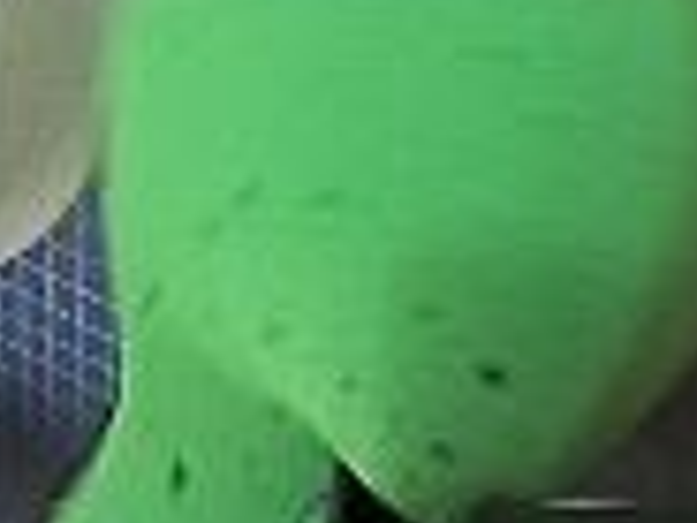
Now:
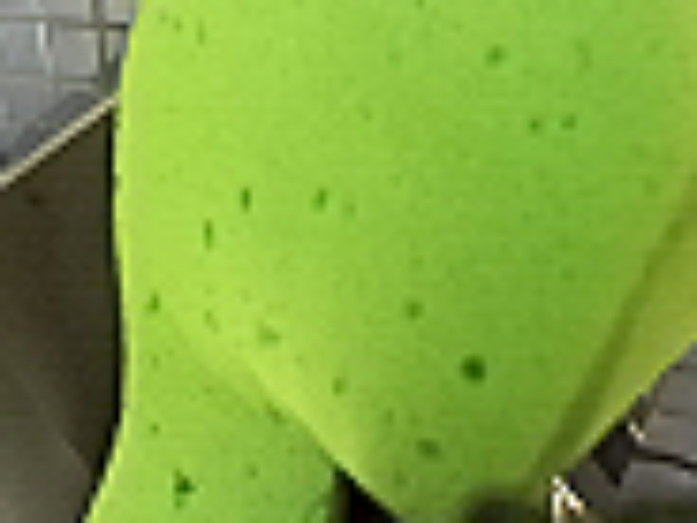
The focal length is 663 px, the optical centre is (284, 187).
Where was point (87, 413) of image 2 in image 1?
out of view
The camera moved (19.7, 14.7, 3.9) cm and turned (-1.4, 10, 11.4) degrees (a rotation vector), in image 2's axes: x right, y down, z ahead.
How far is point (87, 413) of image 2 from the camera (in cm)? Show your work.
Same point in image 1: out of view, so can't triangulate
Depth by eye: about 35.6 cm
